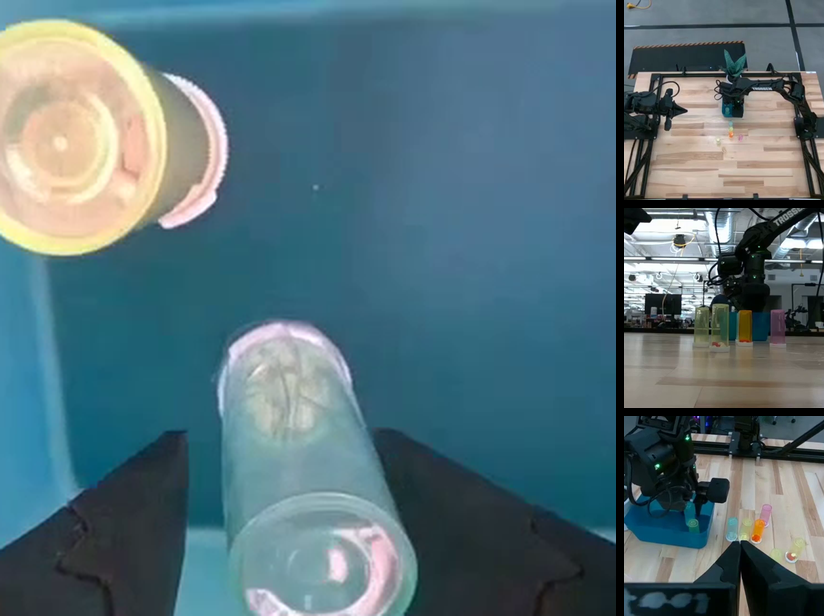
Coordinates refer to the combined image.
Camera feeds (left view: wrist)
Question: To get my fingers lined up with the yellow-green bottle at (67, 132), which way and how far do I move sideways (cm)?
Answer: 2.5 cm to the left

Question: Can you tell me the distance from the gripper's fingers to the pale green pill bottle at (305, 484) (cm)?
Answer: around 3.2 cm

